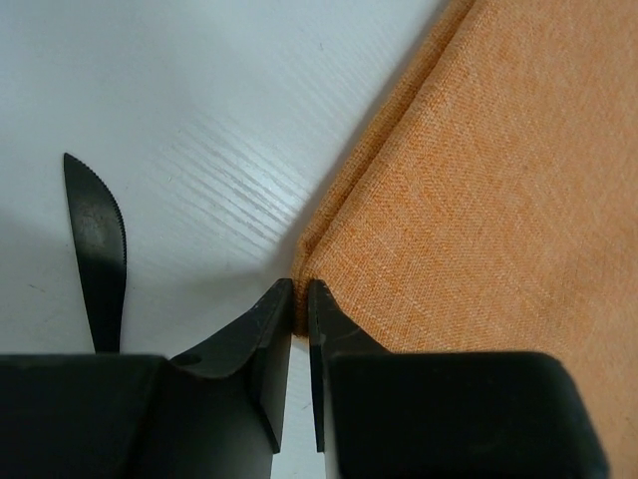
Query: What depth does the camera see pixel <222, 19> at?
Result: 0.136 meters
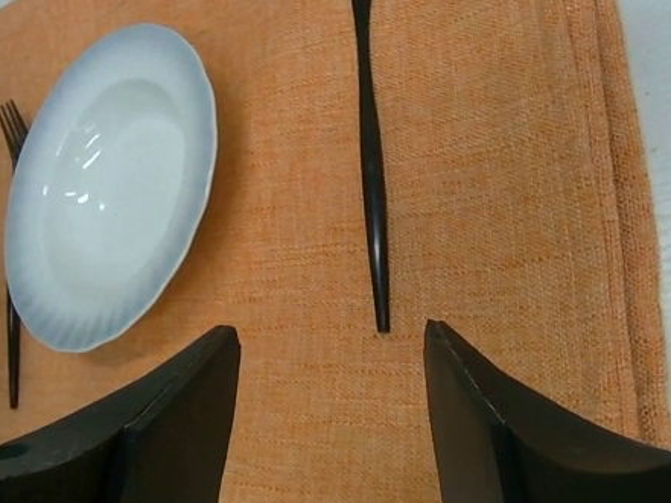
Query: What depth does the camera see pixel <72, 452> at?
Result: 0.073 meters
